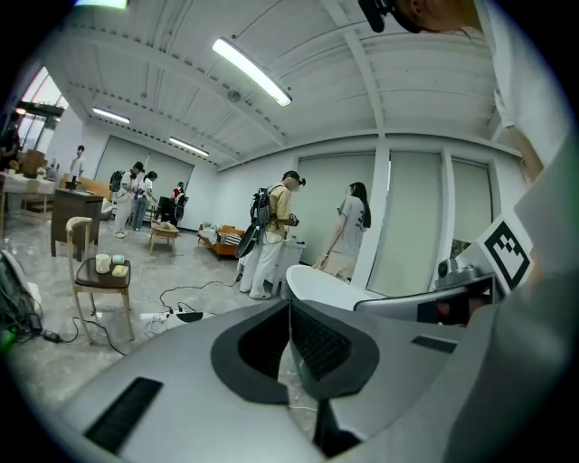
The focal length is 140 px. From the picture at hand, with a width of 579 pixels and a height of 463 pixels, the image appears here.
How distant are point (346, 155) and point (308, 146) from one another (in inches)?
32.80

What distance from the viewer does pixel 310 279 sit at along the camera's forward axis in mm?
975

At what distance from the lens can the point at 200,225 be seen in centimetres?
365.0

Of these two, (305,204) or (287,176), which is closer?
(287,176)

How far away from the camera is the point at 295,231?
8.585ft

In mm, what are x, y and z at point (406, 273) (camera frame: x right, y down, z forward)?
(1553, 542, 1429)

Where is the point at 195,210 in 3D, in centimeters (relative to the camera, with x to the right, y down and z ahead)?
(-336.3, -81.0, 440.5)

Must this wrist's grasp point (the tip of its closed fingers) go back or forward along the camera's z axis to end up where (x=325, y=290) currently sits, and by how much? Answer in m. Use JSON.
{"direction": "forward", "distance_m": 0.855}

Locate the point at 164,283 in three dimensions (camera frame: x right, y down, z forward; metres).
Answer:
(-1.419, 0.586, 1.193)

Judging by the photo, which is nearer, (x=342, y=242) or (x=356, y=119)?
(x=342, y=242)

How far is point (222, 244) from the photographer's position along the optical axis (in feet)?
8.458

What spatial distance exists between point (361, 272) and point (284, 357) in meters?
1.393

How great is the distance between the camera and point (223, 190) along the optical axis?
4.406 m

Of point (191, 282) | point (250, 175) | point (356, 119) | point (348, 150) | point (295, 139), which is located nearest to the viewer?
point (191, 282)

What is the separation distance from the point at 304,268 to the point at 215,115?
133.29 inches

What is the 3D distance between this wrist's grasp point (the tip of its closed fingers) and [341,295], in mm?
1044

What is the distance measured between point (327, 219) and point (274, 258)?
3.884ft

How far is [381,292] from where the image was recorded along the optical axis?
158.4 centimetres

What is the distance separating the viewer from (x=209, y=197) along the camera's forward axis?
15.226 ft

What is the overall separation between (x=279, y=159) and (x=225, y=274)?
2703mm

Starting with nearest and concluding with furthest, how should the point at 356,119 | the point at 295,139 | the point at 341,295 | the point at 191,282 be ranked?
the point at 341,295 → the point at 191,282 → the point at 356,119 → the point at 295,139

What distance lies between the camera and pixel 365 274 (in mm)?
1654

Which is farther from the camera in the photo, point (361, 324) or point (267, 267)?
point (267, 267)

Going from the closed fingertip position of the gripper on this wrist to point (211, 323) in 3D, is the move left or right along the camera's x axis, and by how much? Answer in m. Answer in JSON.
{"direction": "left", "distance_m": 0.052}

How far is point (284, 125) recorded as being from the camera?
7.522 ft

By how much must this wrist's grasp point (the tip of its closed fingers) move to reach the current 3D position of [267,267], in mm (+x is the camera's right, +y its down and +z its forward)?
(-260, 365, 1492)

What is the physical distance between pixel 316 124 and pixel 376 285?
283.1cm
